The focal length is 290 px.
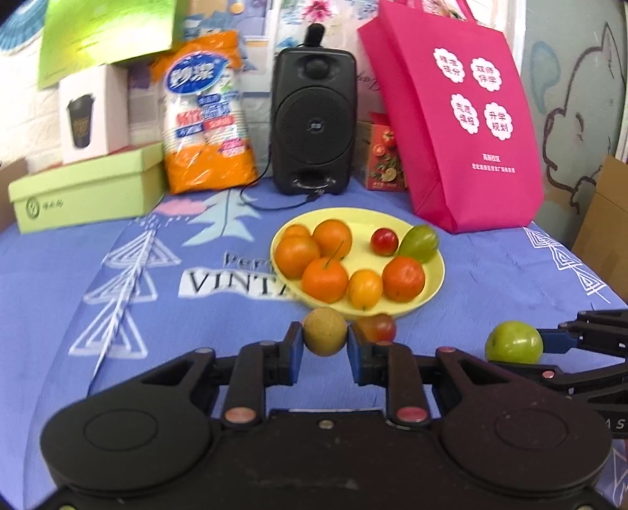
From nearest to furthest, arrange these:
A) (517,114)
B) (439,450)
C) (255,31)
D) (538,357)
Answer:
(439,450) → (538,357) → (255,31) → (517,114)

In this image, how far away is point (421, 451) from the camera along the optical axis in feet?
0.155

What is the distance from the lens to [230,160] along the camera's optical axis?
1.384ft

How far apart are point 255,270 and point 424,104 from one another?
314 mm

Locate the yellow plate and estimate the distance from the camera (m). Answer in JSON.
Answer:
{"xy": [433, 283], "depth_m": 0.284}

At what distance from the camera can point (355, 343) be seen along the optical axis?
121mm

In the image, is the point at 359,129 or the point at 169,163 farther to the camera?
the point at 359,129

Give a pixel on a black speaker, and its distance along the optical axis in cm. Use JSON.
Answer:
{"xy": [314, 125], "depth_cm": 39.3}

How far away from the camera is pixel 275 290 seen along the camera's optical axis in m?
0.268

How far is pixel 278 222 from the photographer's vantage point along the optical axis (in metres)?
0.371

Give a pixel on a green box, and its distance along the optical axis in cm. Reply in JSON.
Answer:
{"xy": [86, 188], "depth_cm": 30.7}

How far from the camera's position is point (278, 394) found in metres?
0.180

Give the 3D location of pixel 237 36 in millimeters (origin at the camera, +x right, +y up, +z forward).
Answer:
(-152, 388, 384)

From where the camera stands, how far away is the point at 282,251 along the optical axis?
275 mm

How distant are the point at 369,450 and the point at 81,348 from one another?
244mm

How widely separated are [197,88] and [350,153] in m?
0.264

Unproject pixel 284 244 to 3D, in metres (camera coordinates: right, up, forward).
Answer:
(-0.039, 0.013, 0.276)

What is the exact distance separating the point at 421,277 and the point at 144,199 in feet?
1.201

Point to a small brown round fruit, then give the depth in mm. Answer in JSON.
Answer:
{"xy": [324, 331], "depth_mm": 141}

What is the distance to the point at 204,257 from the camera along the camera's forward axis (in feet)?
0.963

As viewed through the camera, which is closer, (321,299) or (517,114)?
(321,299)

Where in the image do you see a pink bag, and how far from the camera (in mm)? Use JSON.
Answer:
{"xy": [462, 117], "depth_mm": 388}
